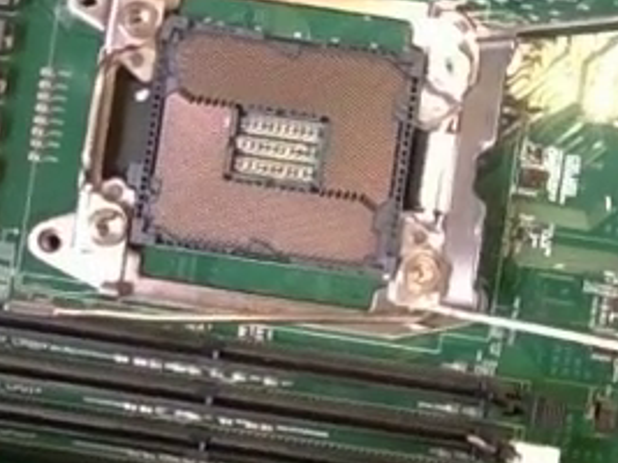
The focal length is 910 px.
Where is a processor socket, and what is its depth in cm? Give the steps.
Pixel: (262, 147)
Edge pixels: (153, 130), (405, 164)
Span in the image = √((405 − 153)² + (164 − 130)²) = 254 px
Physical span ≈ 5.7 cm
Distance from the camera = focal length × physical span ÷ span in the image = 910 × 5.7 ÷ 254 = 20.4 cm
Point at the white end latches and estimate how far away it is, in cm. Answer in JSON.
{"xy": [533, 459], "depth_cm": 18.6}
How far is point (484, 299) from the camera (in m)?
0.204
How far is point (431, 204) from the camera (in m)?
0.200
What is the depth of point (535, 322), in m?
0.204
